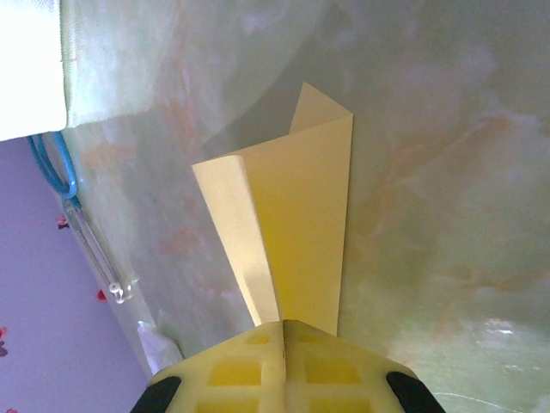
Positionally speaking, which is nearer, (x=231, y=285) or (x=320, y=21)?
(x=320, y=21)

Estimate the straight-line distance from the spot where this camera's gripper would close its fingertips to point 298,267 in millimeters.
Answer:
30

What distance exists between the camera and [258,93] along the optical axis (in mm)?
112

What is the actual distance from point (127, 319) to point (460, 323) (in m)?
0.54

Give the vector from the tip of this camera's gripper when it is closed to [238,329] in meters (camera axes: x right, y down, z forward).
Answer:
(-0.025, 0.038, 0.109)

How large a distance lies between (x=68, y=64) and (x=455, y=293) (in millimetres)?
296

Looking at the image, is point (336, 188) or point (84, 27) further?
point (84, 27)

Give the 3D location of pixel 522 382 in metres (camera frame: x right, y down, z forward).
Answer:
(0.060, 0.043, 0.081)

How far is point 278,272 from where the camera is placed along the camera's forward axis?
0.400 feet

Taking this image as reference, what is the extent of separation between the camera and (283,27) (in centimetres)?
9.4

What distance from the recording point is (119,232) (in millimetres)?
341

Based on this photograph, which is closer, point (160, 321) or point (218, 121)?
point (218, 121)

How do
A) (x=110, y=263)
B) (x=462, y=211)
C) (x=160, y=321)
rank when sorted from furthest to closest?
(x=110, y=263)
(x=160, y=321)
(x=462, y=211)

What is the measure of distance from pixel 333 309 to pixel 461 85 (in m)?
0.09

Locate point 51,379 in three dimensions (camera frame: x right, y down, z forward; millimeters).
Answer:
(-417, 318, 613)

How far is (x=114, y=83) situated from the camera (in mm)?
200

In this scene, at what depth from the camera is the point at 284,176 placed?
112 mm

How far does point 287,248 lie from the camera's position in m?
0.12

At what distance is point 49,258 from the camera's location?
663 millimetres

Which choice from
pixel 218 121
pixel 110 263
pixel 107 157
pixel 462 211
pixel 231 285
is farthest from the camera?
pixel 110 263

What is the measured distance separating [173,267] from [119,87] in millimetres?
129

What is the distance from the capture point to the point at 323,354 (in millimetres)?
71

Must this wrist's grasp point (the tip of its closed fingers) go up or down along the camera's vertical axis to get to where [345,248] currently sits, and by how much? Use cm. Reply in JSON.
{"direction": "up", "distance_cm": 2.3}

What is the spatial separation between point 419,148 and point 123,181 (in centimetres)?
24.0

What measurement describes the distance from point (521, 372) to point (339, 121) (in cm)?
7.7

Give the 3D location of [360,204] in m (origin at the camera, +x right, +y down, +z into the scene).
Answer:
(0.024, -0.001, 0.098)

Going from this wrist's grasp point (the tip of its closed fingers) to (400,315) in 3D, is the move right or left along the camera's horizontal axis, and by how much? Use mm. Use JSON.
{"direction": "right", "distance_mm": 36}
